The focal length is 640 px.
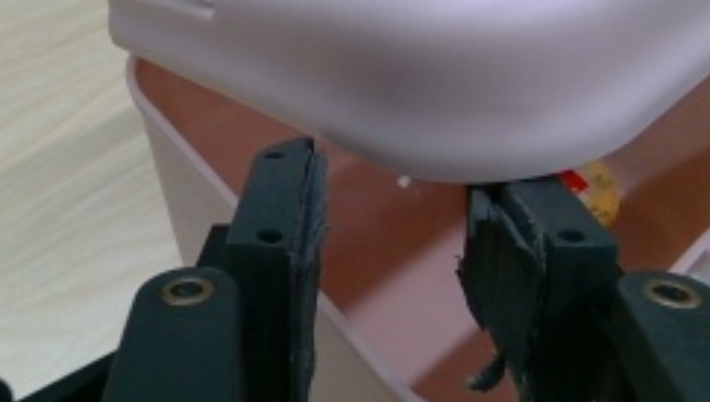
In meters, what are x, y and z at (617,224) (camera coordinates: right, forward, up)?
(0.132, 0.323, -0.011)

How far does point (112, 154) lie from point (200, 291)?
28.2 cm

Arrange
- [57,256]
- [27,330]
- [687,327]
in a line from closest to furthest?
[687,327] → [27,330] → [57,256]

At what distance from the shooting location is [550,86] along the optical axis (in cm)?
8.7

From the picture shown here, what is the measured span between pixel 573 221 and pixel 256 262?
40 millimetres

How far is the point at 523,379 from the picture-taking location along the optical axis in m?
0.08

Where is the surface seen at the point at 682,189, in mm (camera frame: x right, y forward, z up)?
(156, 307, 6)

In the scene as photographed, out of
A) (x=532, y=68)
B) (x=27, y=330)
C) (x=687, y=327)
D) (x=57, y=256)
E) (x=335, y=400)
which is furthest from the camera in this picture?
(x=57, y=256)

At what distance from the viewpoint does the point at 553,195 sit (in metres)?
0.09

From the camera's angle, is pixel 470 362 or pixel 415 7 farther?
pixel 470 362

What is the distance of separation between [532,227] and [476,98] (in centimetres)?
1.9

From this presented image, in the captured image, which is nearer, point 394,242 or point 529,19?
point 529,19

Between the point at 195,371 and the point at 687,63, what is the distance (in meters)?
0.09

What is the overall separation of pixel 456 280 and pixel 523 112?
21.9cm

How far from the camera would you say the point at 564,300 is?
0.08 m

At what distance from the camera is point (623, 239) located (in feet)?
1.04

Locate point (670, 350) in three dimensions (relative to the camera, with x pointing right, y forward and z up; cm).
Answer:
(3.0, 6.2, -1.4)

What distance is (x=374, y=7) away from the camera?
90 millimetres

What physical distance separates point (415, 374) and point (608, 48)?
20.7 centimetres

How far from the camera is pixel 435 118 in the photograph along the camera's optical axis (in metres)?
0.09

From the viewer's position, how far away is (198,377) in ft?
0.19

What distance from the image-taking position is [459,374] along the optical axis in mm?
274

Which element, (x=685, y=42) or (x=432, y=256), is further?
(x=432, y=256)
